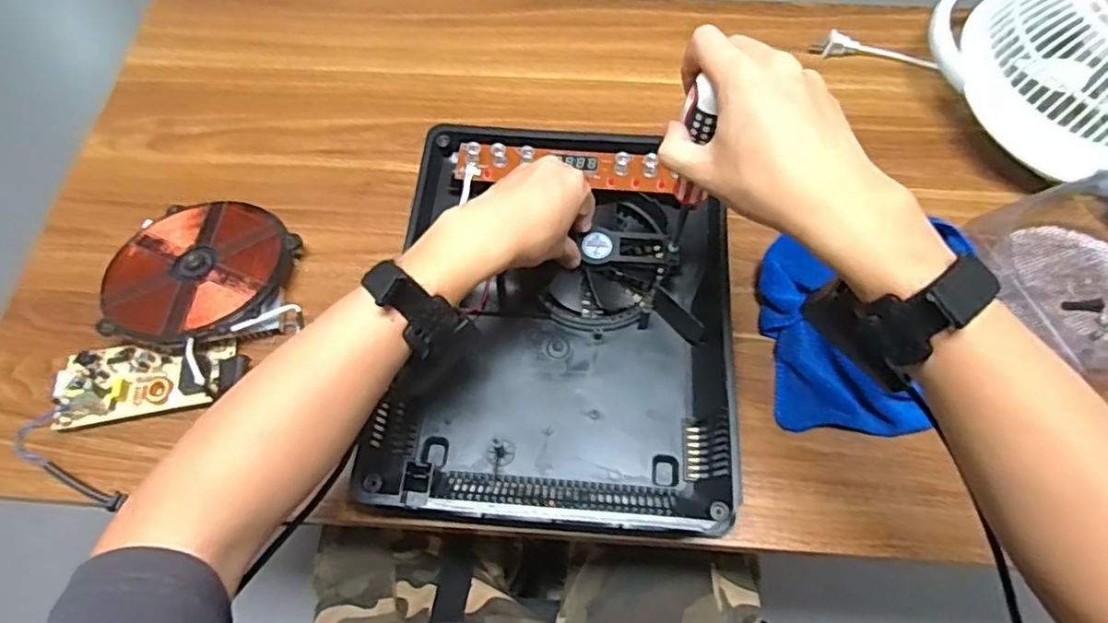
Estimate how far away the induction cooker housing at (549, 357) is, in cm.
53.4
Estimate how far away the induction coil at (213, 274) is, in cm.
56.7
